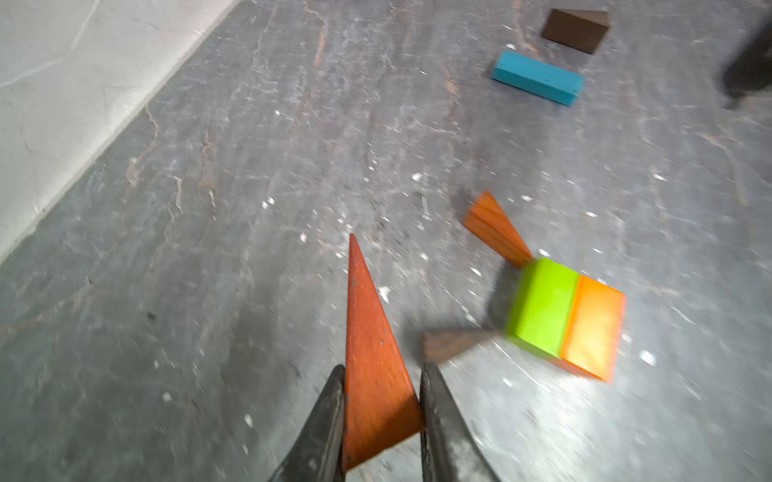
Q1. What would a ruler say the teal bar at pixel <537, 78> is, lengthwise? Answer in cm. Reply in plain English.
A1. Measured along its longest side, the teal bar at pixel <537, 78> is about 8.9 centimeters.

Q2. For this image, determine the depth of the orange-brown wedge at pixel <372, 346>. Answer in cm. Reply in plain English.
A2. From the lens, the orange-brown wedge at pixel <372, 346> is about 8.1 centimeters away.

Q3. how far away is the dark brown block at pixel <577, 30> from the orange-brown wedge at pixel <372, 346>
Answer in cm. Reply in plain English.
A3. The direct distance between the orange-brown wedge at pixel <372, 346> and the dark brown block at pixel <577, 30> works out to 39.8 centimeters.

